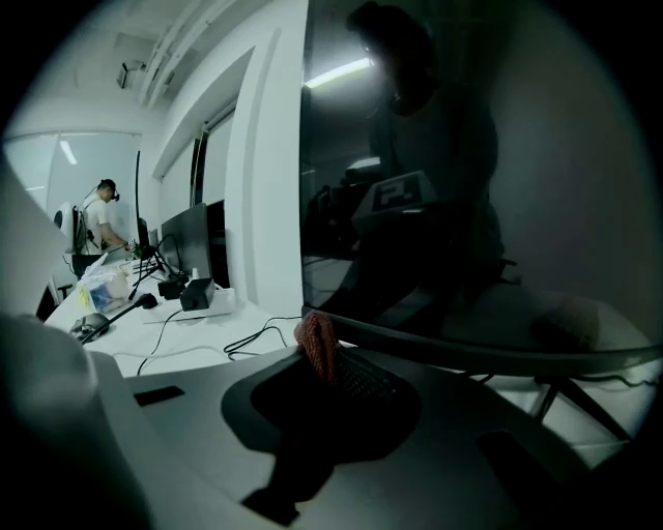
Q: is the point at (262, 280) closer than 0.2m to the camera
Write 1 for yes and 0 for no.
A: 0
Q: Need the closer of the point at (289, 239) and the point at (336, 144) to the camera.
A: The point at (336, 144)
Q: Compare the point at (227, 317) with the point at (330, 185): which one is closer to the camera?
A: The point at (330, 185)
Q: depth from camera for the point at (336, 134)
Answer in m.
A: Approximately 0.068m
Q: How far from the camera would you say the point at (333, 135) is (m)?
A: Approximately 0.069m
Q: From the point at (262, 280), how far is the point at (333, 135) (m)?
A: Approximately 0.426m
